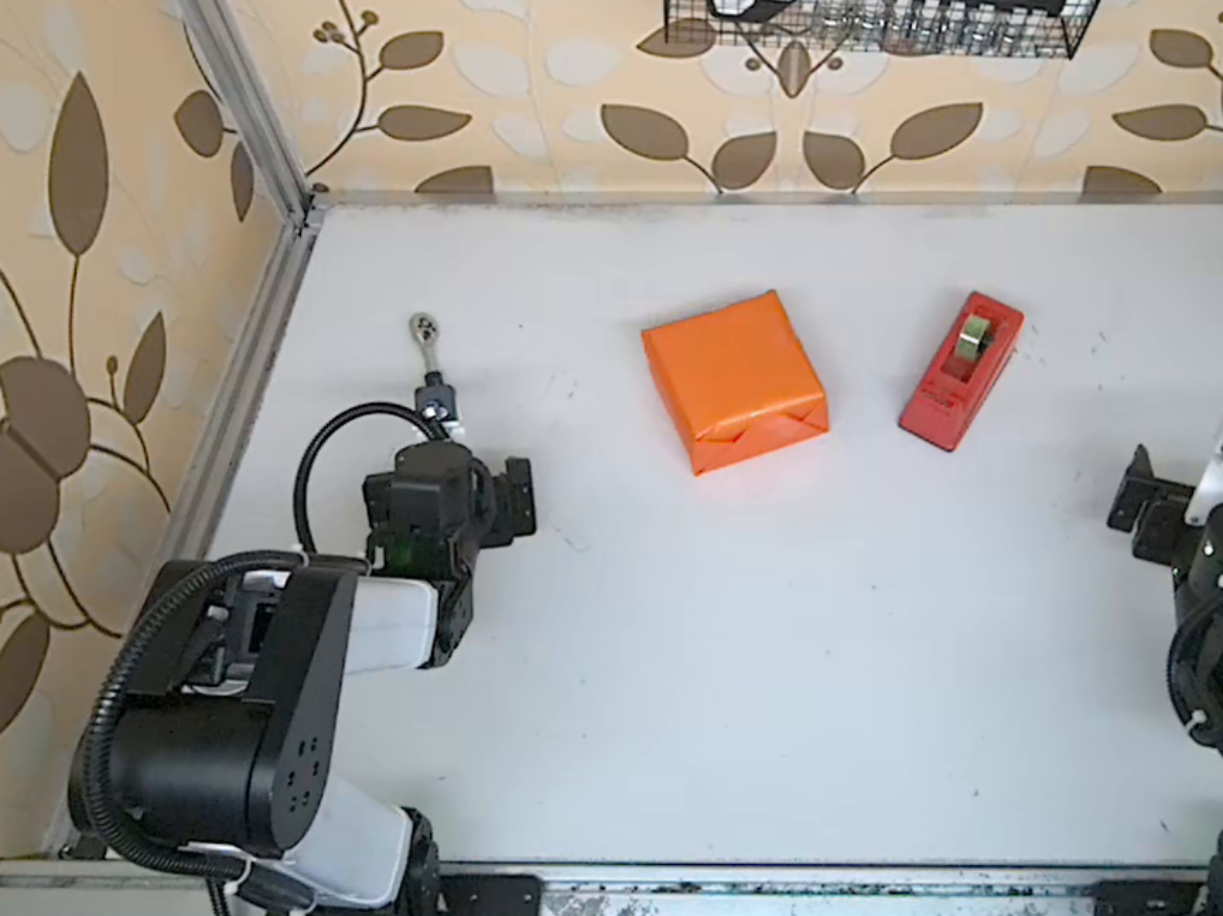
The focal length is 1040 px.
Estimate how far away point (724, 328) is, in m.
1.014
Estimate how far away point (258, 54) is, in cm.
111.6
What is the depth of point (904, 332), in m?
1.069
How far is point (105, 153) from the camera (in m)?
0.920
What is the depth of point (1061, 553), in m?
0.964
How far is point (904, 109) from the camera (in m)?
1.159
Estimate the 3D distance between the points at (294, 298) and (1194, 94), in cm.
101.3
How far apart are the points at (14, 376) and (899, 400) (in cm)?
76.0
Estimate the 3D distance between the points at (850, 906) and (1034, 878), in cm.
14.2
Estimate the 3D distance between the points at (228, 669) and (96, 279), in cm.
52.2
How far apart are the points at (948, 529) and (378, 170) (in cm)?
76.6
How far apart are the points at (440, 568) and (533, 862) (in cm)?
24.7
